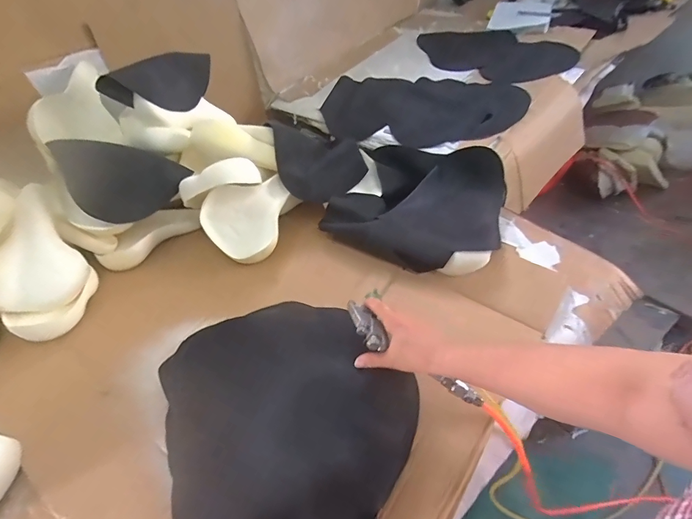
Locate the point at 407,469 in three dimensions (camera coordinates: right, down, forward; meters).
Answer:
(0.087, 0.302, 0.568)

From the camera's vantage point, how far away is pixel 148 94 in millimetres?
876

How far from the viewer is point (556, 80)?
3.600 feet

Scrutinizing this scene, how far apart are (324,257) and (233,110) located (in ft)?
2.360

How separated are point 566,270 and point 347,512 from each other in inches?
24.51

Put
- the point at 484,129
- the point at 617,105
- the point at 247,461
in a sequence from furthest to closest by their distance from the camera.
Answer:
the point at 617,105 > the point at 484,129 > the point at 247,461

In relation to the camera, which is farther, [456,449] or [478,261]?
[478,261]

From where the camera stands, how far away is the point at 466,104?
3.513ft

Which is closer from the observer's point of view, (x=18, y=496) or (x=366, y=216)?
(x=18, y=496)

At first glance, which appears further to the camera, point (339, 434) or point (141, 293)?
point (141, 293)

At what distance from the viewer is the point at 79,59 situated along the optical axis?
0.948 meters

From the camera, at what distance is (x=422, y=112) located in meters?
1.087

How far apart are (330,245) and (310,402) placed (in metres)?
0.405

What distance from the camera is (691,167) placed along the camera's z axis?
1.807 metres

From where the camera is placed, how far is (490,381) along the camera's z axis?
1.548 ft

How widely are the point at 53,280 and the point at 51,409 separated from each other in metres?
0.253

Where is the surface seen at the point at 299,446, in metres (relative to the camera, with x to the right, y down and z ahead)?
(-0.064, 0.256, 0.540)

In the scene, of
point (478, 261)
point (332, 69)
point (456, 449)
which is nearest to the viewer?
point (456, 449)

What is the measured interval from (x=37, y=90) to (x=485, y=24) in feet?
4.720

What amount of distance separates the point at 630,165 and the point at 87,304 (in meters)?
2.003

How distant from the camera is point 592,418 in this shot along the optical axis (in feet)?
1.307

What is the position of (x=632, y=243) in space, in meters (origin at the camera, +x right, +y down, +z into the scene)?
(1.165, -0.065, 1.615)

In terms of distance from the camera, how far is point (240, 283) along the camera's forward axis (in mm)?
822
